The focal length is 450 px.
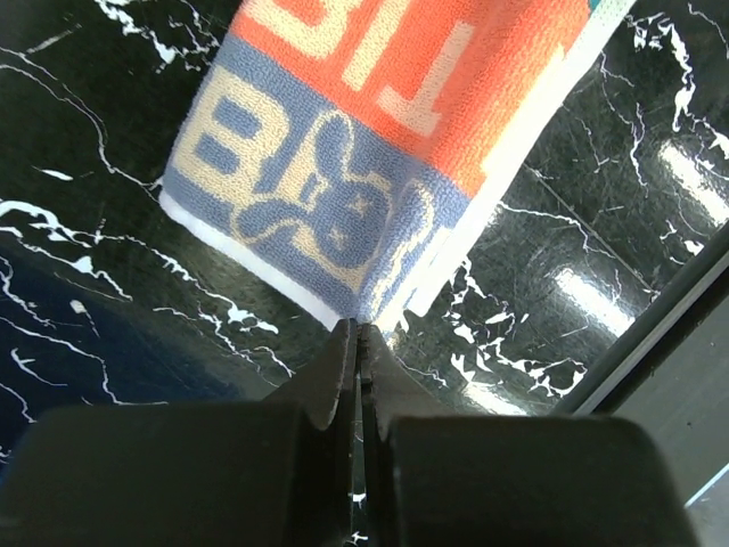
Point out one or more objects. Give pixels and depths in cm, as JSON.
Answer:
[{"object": "towel", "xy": [342, 170], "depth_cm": 17.1}]

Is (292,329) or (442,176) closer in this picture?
(442,176)

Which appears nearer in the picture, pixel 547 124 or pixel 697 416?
pixel 547 124

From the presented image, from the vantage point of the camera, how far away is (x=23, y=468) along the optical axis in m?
0.032

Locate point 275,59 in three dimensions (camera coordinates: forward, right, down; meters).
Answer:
(0.166, -0.034, -0.082)

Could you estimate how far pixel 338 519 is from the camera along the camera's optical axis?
0.239 ft

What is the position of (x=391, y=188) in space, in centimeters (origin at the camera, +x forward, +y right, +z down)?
(16.7, 0.9, -3.3)

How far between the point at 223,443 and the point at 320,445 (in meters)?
0.015

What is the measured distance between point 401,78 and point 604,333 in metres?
0.197

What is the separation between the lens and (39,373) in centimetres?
20.9

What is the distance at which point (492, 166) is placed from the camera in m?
0.148

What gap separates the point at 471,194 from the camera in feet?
0.489

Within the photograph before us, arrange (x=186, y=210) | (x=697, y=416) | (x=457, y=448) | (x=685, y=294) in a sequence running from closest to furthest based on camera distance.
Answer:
(x=457, y=448) < (x=186, y=210) < (x=685, y=294) < (x=697, y=416)

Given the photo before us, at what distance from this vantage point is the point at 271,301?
21.8cm

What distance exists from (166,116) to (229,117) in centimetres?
3.2

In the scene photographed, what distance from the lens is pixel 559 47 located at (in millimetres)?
140

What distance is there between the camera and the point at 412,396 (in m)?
0.086

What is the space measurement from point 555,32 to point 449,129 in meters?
0.043
